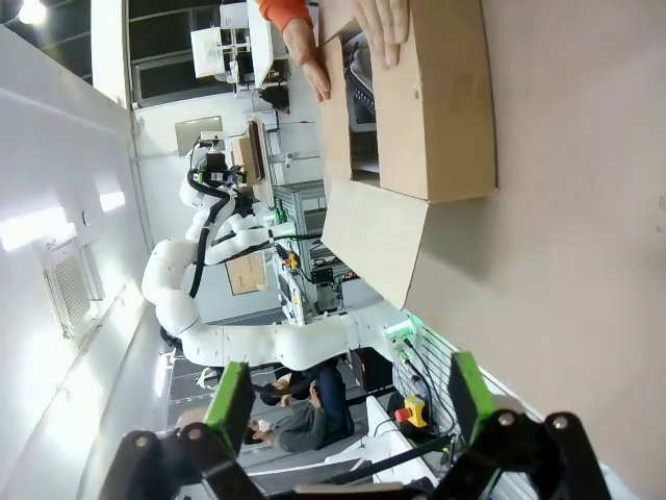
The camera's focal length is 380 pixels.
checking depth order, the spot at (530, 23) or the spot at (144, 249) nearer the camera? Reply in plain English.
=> Going with the spot at (530, 23).
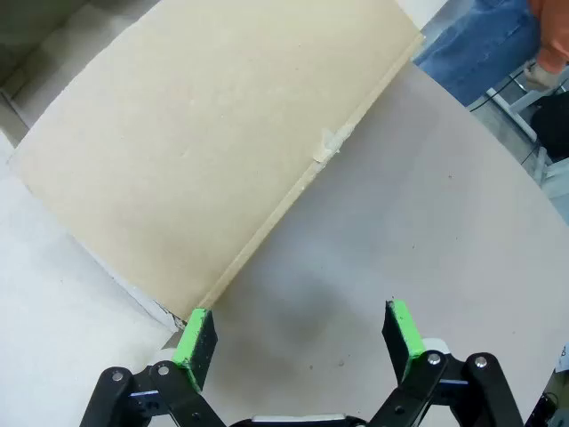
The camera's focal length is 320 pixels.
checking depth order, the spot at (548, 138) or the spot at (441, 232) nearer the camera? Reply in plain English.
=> Going with the spot at (441, 232).
